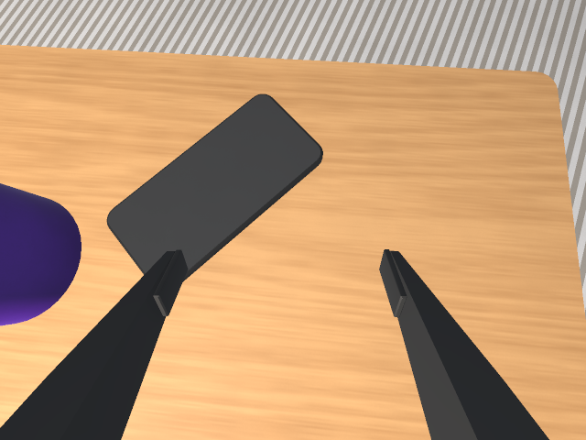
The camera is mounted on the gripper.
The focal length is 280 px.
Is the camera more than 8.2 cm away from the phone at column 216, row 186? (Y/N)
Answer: Y
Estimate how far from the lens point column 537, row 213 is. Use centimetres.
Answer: About 19.1 cm from the camera.
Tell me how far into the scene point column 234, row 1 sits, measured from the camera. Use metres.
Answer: 0.237 m from the camera.
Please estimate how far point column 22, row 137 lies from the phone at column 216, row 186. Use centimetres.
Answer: Somewhere around 16.2 cm.
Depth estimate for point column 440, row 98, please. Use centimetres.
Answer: Close to 21.1 cm.
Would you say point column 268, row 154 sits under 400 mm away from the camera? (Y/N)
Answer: Y
